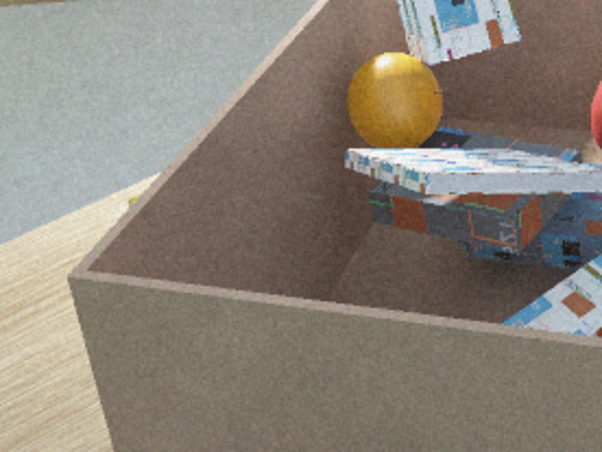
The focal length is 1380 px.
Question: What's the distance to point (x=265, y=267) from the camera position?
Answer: 38in

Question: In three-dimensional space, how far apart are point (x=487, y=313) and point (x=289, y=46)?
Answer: 10in

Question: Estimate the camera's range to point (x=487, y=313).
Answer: 41in

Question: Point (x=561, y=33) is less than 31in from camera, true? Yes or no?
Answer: no

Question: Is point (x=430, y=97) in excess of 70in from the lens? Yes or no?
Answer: no

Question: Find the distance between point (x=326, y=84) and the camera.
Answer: 41in

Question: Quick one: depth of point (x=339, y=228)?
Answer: 43in

